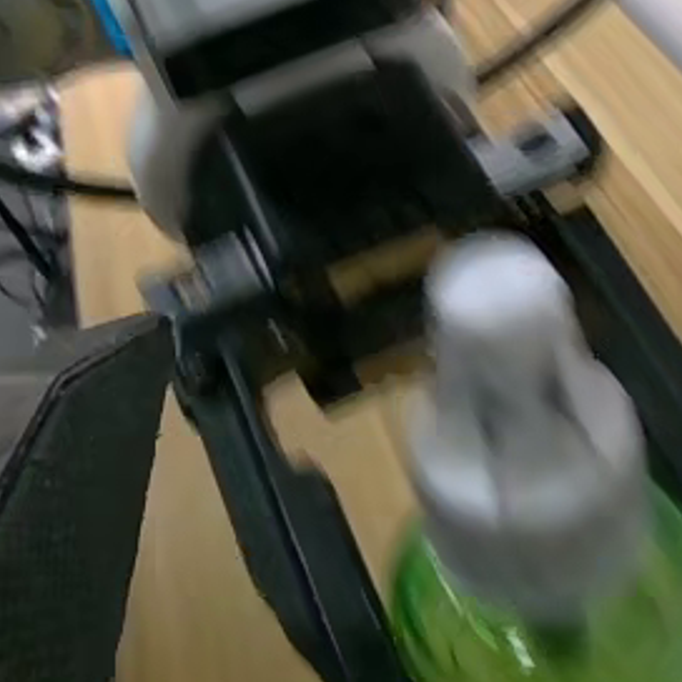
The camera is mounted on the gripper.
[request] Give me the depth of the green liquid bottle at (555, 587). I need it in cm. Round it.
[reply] Approx. 11 cm.
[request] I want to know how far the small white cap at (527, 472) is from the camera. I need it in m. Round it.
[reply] Approx. 0.10 m.
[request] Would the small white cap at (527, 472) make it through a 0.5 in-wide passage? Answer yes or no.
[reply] No.
